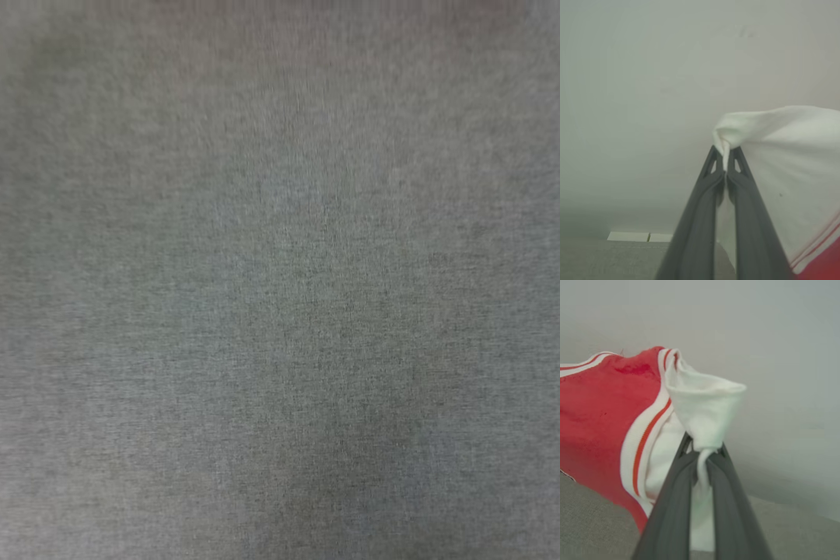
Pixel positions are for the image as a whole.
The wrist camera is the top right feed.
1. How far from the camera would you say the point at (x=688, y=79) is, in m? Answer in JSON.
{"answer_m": 0.292}
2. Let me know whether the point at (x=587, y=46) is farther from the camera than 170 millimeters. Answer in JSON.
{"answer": true}
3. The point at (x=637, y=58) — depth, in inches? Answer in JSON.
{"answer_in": 11.4}
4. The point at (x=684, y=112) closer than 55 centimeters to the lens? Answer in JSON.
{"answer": true}
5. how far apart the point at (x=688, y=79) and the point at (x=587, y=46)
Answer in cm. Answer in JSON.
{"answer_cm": 14.8}
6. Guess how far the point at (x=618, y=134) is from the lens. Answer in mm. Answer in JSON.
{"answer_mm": 358}
